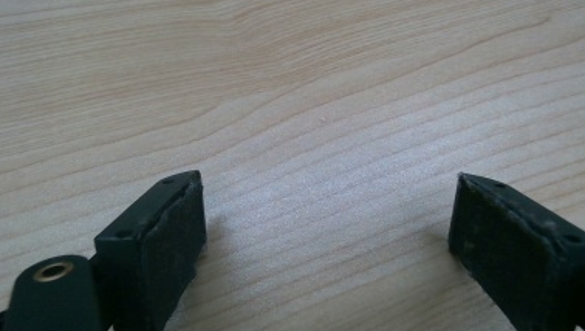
Q: Which object, the pale wood-grain table near [293, 81] or the spot at pixel [443, 251], has more distance to the camera?
A: the pale wood-grain table near [293, 81]
Q: please estimate depth for the spot at pixel [426, 160]
I need it in centimeters. Round it. Don't use digits.
A: thirteen centimetres
Q: Are the camera and the spot at pixel [234, 16] separated by more than 7 centimetres? Answer yes or no.
A: yes
Q: Is it the case that the spot at pixel [146, 317] is closer to the camera than the spot at pixel [222, 209]? Answer yes or no.
A: yes
Q: Tell me the distance from the viewpoint to the spot at pixel [559, 65]. I need it in centimeters. Round it. Don't use digits.
A: fifteen centimetres
Q: Distance of the spot at pixel [367, 130] from the lens (centimeters)? Round it. Don't use digits.
A: fourteen centimetres
Q: If you stretched a string from the spot at pixel [234, 16] straight to the pale wood-grain table near [293, 81], how long would it be (centimeters)? Round it. Don't use digits.
A: five centimetres
